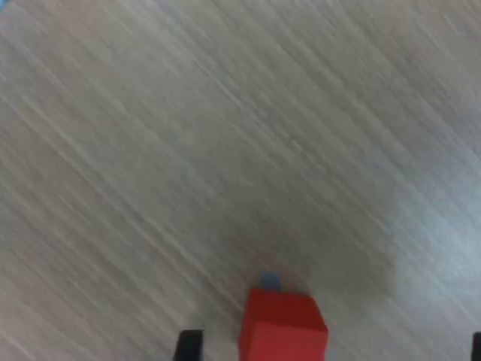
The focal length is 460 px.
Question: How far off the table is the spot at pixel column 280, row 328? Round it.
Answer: Approximately 3 centimeters.

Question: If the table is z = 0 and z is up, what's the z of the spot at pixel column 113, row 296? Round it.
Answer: Approximately 0 centimeters.

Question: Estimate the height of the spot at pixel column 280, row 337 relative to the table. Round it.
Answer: Approximately 3 centimeters.

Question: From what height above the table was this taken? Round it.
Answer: Approximately 17 centimeters.

